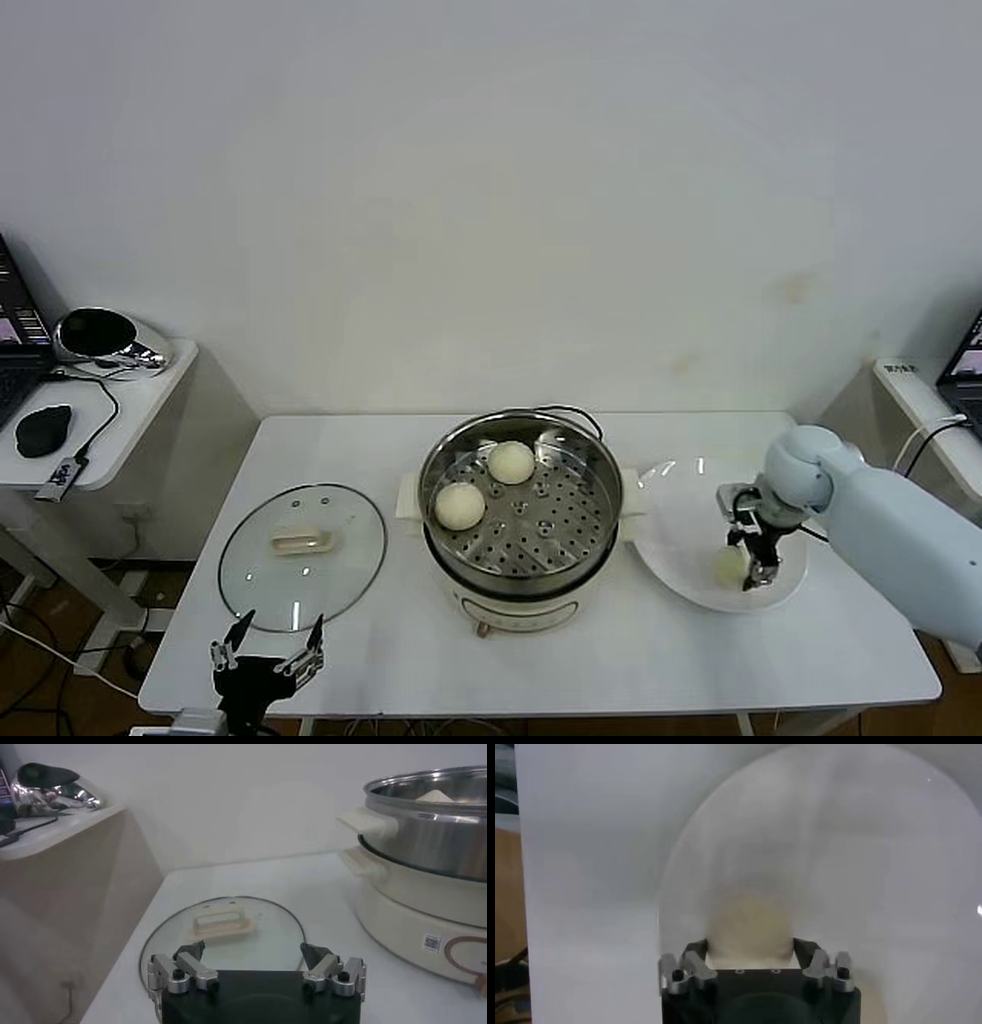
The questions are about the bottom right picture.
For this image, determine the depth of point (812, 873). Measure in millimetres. Around 231 mm.
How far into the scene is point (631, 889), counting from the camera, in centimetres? I'd say 23.2 cm.
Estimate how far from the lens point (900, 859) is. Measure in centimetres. Depth: 23.4 cm.
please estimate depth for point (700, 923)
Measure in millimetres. It's about 225 mm away.
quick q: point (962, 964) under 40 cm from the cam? Yes.
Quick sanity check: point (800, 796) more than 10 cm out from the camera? Yes.
